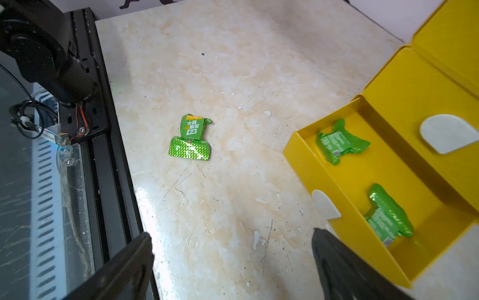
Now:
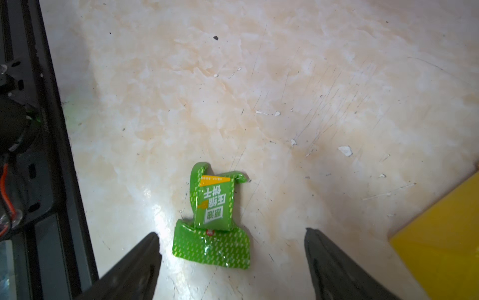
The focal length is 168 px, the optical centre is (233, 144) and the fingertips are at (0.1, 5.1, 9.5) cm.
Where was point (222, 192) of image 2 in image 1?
[197, 123]
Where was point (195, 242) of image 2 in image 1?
[181, 146]
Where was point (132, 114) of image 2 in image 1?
[150, 89]
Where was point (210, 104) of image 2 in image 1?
[195, 87]
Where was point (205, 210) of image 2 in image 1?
[187, 130]
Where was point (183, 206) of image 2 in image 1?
[176, 133]
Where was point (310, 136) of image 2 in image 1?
[250, 105]
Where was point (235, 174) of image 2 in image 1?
[205, 118]
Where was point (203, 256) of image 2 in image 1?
[184, 154]
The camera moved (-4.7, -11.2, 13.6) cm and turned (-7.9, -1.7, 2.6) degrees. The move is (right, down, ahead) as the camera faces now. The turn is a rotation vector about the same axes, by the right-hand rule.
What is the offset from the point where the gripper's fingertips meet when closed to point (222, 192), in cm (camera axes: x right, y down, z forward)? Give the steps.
In image 1: (197, 123)
Lens distortion: small
With the camera's turn undone = (197, 123) rotated by (7.9, 1.7, -2.6) degrees = (200, 101)
Shift in y = 101 - 192 = -91 px
Pixels from centre = 101 - 144 = -43 px
Depth = (focal length * move down - pixels from centre * move ahead) / shift = (168 * (-11.2) - (-43) * 13.6) / (-91) = (-1881.6 - (-584.8)) / (-91) = -1296.8 / (-91) = 14.3 cm
Right of the camera ~ -0.9 cm
Down from the camera ~ 3.8 cm
From the fingertips = (right, down, depth) - fingertips = (-0.9, 3.8, 14.3) - (0.1, 5.1, 9.5) = (-1.0, -1.3, 4.8) cm
Between the fingers? no
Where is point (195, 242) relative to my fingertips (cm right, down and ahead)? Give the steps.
In image 1: (181, 146)
Lens distortion: small
With the camera's turn undone = (181, 146) rotated by (7.9, 1.7, -2.6) degrees = (186, 125)
Shift in y = 125 - 242 = -117 px
Pixels from centre = 125 - 144 = -19 px
Depth = (focal length * move down - pixels from centre * move ahead) / shift = (168 * (-11.2) - (-19) * 13.6) / (-117) = (-1881.6 - (-258.4)) / (-117) = -1623.2 / (-117) = 13.9 cm
Right of the camera ~ -3.1 cm
Down from the camera ~ 7.6 cm
From the fingertips = (right, down, depth) - fingertips = (-3.1, 7.6, 13.9) - (0.1, 5.1, 9.5) = (-3.2, 2.5, 4.4) cm
Between the fingers? no
